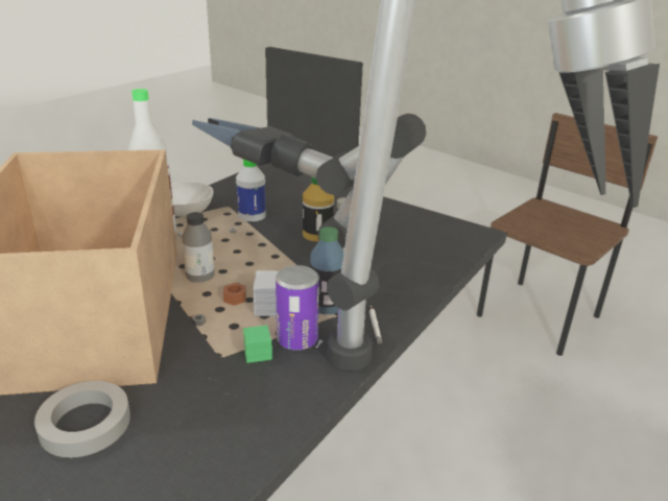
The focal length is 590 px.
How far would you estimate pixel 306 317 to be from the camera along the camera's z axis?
0.899 m

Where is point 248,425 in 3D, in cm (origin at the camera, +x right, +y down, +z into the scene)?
(-11.4, 23.4, 79.1)

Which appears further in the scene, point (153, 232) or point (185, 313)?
point (185, 313)

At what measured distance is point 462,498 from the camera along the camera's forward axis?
5.937ft

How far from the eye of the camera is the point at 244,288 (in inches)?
41.12

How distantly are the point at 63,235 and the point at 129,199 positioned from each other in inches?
5.83

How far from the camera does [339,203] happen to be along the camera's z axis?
117.2 centimetres

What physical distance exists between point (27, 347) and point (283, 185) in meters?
0.823

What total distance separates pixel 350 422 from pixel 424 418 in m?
0.266

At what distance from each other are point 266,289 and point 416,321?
0.261m

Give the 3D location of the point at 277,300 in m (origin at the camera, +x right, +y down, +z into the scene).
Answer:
(-0.087, 0.076, 0.902)

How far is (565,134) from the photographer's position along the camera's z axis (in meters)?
2.498

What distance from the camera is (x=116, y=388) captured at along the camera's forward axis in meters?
0.810

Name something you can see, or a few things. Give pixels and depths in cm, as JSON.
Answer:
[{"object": "bottle", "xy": [251, 192], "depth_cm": 128.8}, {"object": "bowl", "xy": [190, 195], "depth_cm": 138.9}, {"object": "nut", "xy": [234, 293], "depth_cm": 102.9}]

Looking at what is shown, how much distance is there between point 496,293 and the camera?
111.15 inches

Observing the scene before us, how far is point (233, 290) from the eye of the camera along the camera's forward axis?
105.7 cm

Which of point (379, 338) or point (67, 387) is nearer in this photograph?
point (67, 387)

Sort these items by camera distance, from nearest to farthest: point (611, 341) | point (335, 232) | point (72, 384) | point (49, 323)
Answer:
point (49, 323)
point (72, 384)
point (335, 232)
point (611, 341)
